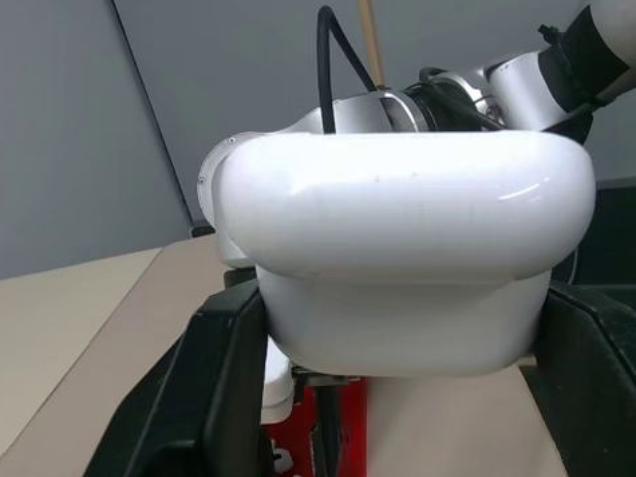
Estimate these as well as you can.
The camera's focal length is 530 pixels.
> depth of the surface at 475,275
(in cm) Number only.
7.3
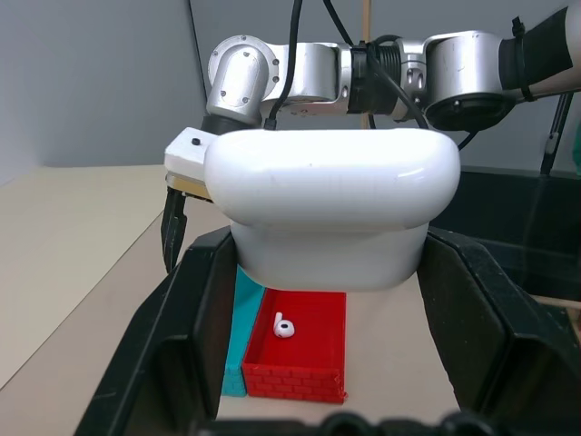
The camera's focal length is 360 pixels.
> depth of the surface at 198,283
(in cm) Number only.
7.1
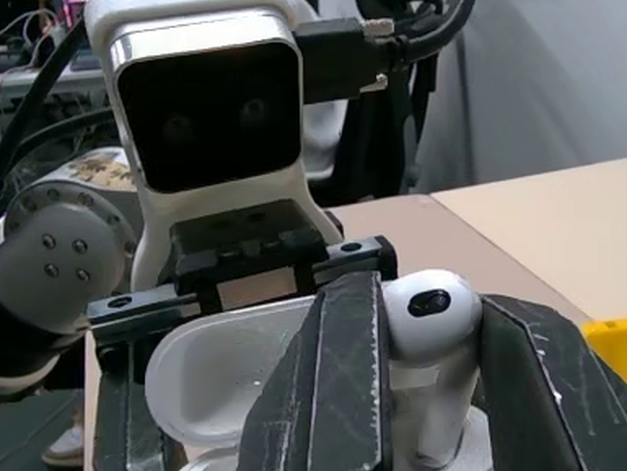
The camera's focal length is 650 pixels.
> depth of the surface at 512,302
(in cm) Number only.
8.6
